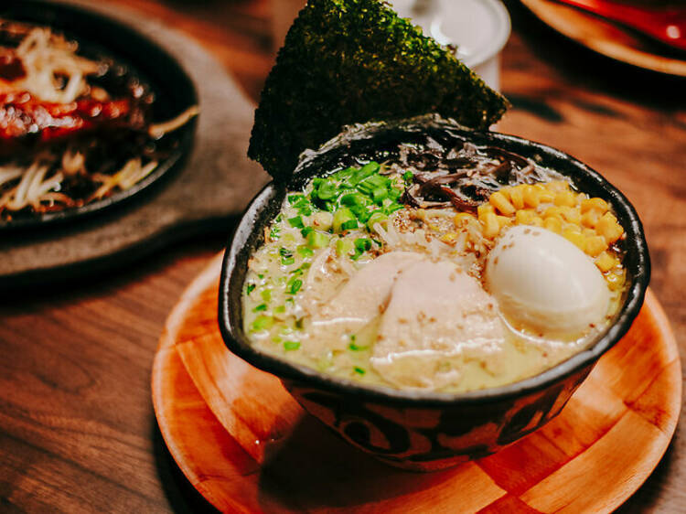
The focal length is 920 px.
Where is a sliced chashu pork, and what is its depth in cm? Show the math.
Location: (436, 327)
Edge pixels: (380, 373), (483, 289)
Size in pixels = √((483 - 380)² + (373 - 289)²) = 133 px
Real size ≈ 5.3 cm
Depth = focal length × real size / size in pixels = 920 × 5.3 / 133 = 36.7 cm
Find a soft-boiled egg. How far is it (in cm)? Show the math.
Location: (545, 283)
Edge pixels: (493, 249), (602, 319)
Size in pixels = √((602 - 493)² + (319 - 249)²) = 130 px
Real size ≈ 5.3 cm
Depth = focal length × real size / size in pixels = 920 × 5.3 / 130 = 37.5 cm
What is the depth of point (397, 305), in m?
0.370
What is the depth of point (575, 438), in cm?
41.1
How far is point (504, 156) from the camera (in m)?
0.448
